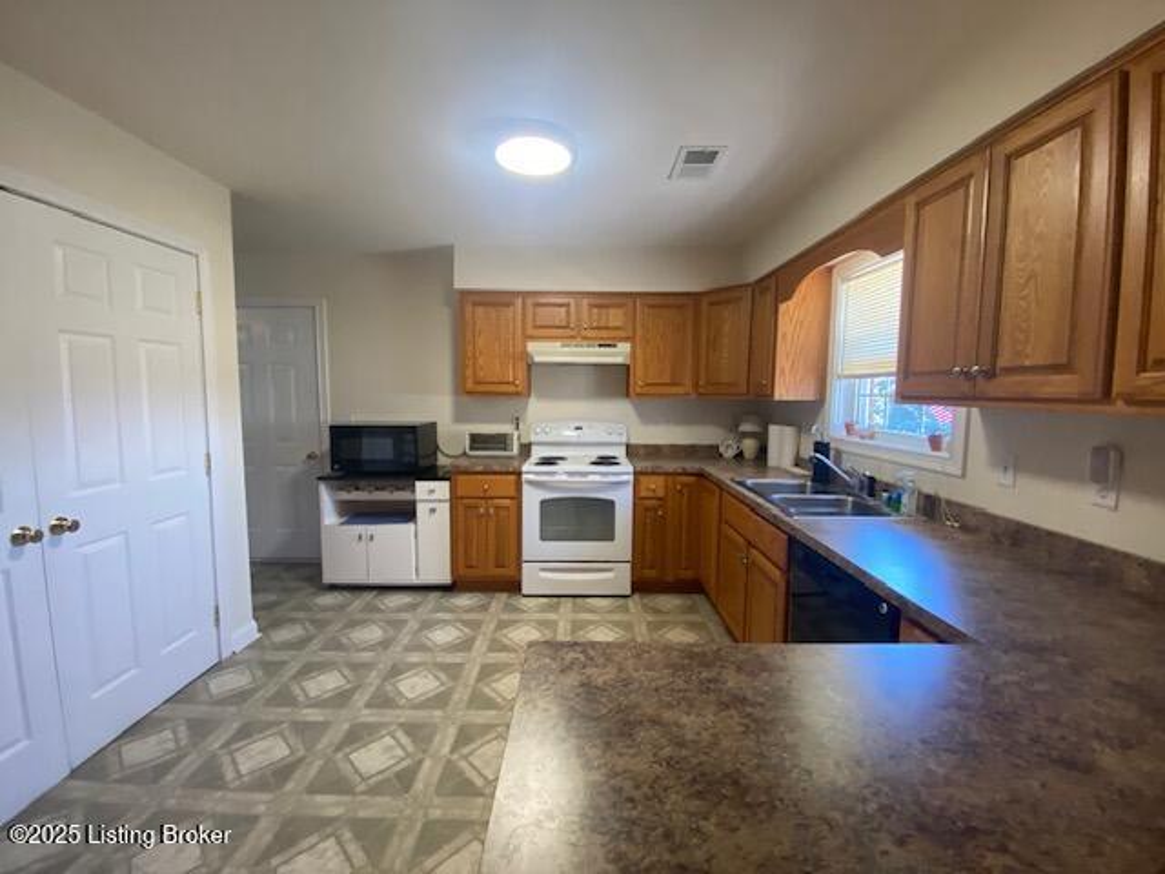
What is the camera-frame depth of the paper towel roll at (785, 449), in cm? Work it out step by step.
Edge pixels: (783, 424), (783, 469)
Physical size parallel to the image plane ~ 30.0 cm
Size in pixels = 469 - 424 = 45 px
Focal length ~ 480 px
Distance = focal length * physical size / size in pixels = 480 * 30.0 / 45 = 320.0 cm
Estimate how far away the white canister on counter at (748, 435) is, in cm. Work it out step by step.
Edge pixels: (750, 414), (750, 461)
Physical size parallel to the image plane ~ 35.4 cm
Size in pixels = 461 - 414 = 47 px
Distance = focal length * physical size / size in pixels = 480 * 35.4 / 47 = 361.5 cm
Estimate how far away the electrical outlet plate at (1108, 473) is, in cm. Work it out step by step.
Edge pixels: (1107, 443), (1103, 508)
Physical size parallel to the image plane ~ 18.3 cm
Size in pixels = sqrt((1107 - 1103)**2 + (508 - 443)**2) = 65 px
Distance = focal length * physical size / size in pixels = 480 * 18.3 / 65 = 135.1 cm
